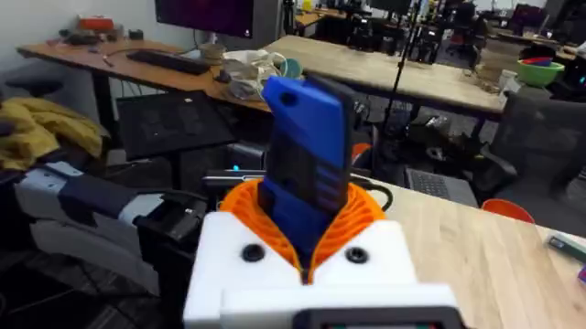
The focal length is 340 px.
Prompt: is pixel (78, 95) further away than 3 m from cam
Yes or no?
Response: No

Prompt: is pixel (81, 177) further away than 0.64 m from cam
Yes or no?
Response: No

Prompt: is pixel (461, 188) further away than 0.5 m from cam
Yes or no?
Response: Yes

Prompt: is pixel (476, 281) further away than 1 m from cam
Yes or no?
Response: No

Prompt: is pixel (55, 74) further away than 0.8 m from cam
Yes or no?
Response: Yes

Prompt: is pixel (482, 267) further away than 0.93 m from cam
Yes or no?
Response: No

